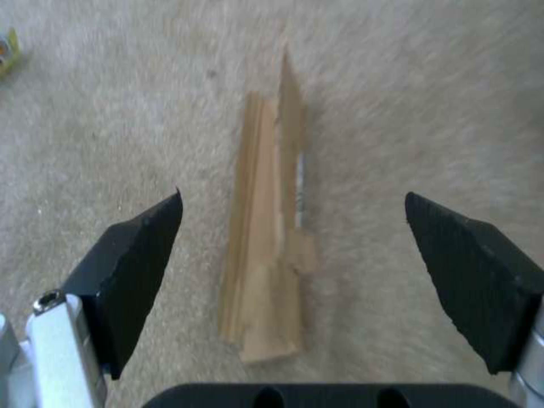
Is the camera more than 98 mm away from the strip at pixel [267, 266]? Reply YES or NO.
YES
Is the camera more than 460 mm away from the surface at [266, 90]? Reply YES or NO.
NO
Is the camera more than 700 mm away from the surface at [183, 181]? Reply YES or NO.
NO
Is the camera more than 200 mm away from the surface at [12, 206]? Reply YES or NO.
YES
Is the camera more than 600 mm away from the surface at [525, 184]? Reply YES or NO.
NO
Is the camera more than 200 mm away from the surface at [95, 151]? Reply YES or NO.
YES
